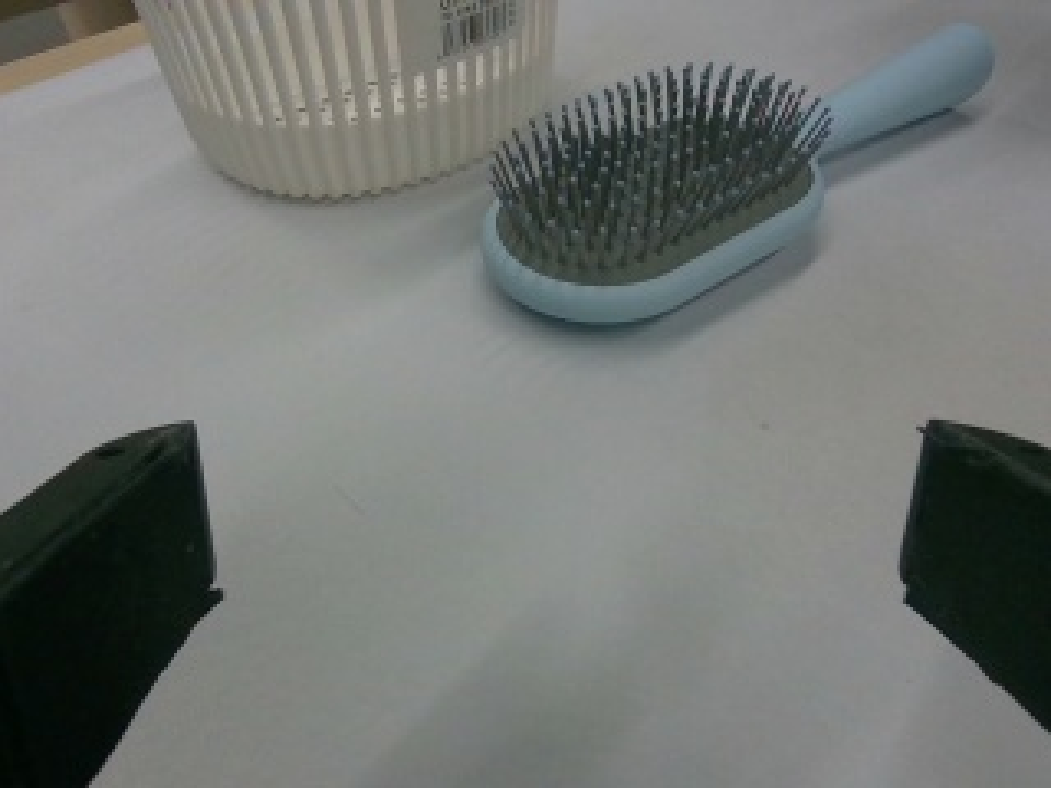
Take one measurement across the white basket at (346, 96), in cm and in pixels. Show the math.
Actual span ~ 13.5 cm
Opposite edges: (175, 98), (543, 98)
Span in pixels = 543 - 175 = 368 px
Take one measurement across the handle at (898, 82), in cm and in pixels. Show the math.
Actual span ~ 2.6 cm
Opposite edges: (888, 61), (917, 119)
Span in pixels = sqrt((917 - 888)**2 + (119 - 61)**2) = 65 px
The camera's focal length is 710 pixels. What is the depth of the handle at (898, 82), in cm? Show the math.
Depth = focal length * actual span / span in pixels = 710 * 2.6 / 65 = 28.4 cm
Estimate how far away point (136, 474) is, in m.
0.076
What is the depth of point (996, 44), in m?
0.349
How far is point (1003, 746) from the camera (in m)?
0.132
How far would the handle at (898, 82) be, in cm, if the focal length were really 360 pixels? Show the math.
Depth = focal length * actual span / span in pixels = 360 * 2.6 / 65 = 14.4 cm
